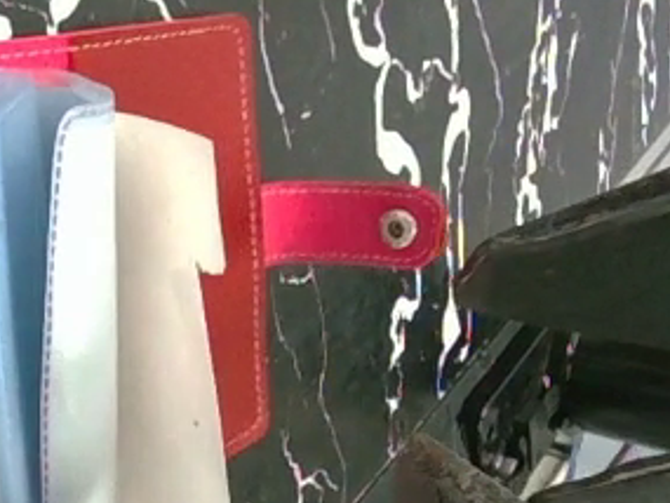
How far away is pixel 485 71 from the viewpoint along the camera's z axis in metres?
0.369

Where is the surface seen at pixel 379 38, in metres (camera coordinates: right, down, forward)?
(0.011, -0.060, 0.299)

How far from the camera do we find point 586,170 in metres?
0.490

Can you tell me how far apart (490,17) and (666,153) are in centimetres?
27.6

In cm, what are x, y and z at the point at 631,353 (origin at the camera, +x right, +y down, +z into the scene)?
(12.6, 4.5, 45.5)

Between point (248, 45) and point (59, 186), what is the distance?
0.116 metres

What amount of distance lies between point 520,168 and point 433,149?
0.083 metres

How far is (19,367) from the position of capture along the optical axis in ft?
0.452

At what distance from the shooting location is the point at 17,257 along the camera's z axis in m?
0.137

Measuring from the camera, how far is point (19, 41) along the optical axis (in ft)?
0.591

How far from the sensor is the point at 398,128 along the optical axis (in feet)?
1.042

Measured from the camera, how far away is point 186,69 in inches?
8.75

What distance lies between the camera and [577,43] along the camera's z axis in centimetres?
44.6

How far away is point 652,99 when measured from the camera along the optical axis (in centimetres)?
56.6

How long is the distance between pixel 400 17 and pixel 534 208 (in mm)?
149

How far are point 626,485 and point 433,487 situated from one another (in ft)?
0.105

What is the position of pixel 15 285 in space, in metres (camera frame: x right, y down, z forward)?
(-0.044, 0.005, 0.137)
